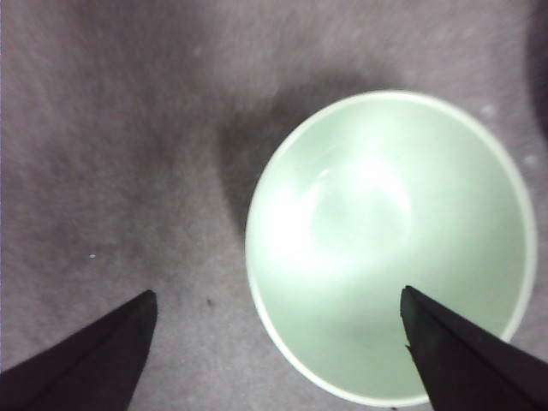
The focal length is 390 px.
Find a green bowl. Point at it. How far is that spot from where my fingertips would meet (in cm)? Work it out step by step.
Where the fingertips would meet: at (283, 299), depth ≈ 12.3 cm
Green bowl: at (389, 248), depth ≈ 21.9 cm
Forward = object depth - fingertip depth = 21.9 - 12.3 = 9.6 cm
Right of the fingertips ≈ 6.0 cm
Down from the fingertips ≈ -0.6 cm
Straight-line distance = √(forward² + right² + down²) = √(9.6² + 6.0² + (-0.6)²) = 11.3 cm
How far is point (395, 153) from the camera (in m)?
0.21
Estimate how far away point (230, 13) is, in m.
0.22
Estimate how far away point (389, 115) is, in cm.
18.5
